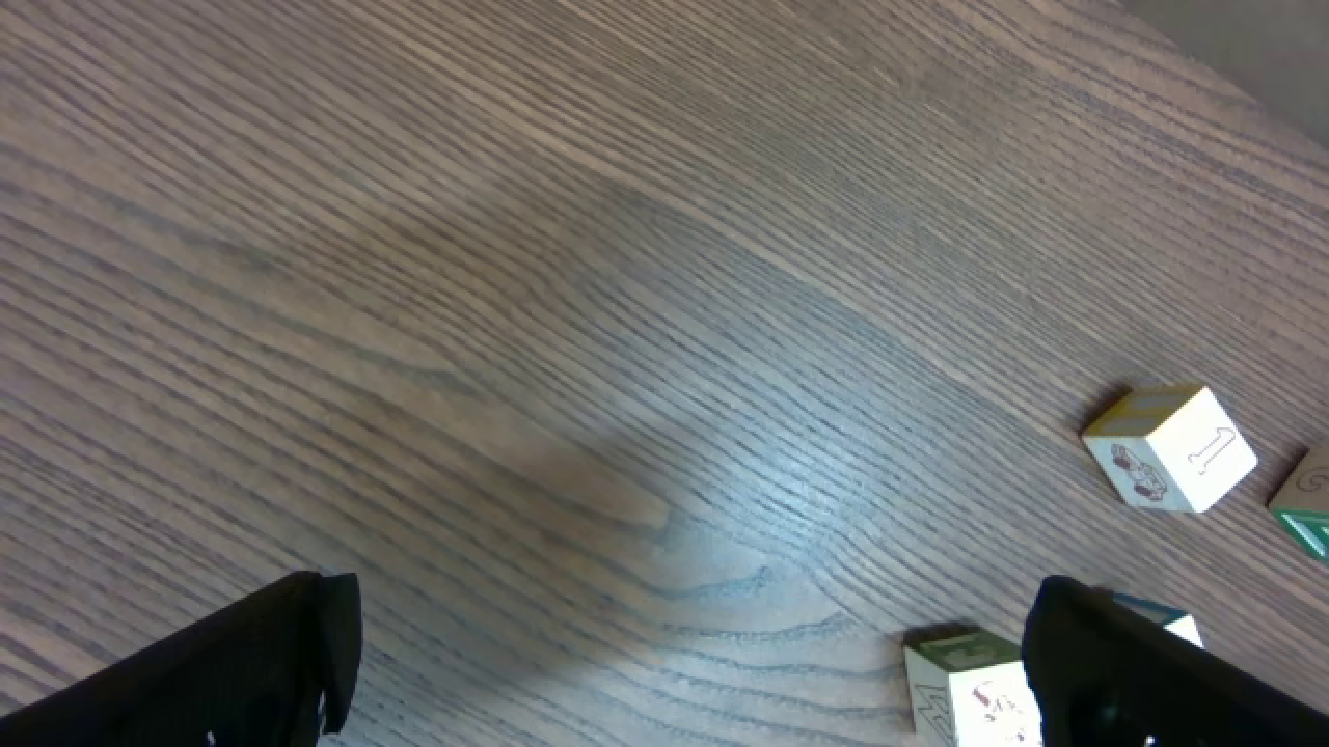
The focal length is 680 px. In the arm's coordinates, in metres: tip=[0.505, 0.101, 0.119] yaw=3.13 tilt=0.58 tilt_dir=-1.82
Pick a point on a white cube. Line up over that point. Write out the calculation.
White cube: at (1165, 443)
Where the gripper would land: (606, 521)
Gap right in the picture: about 0.176 m
Gap up in the picture: about 0.026 m
Picture right, in the arm's axes = (cos(yaw), sin(yaw)) = (cos(3.13), sin(3.13)) = (-1.000, 0.012)
Picture up, in the arm's axes = (-sin(yaw), cos(yaw)) = (-0.012, -1.000)
Move = gap right * picture right + gap up * picture up = 0.176 * (-1.000, 0.012) + 0.026 * (-0.012, -1.000) = (-0.176, -0.024) m
Goal = tip + move = (0.505, 0.101) + (-0.176, -0.024) = (0.329, 0.077) m
Length of the move = sqrt((-0.176)^2 + (-0.024)^2) = 0.178 m
Lined up already (within 0.02 m)? 0.178 >= 0.02, so no
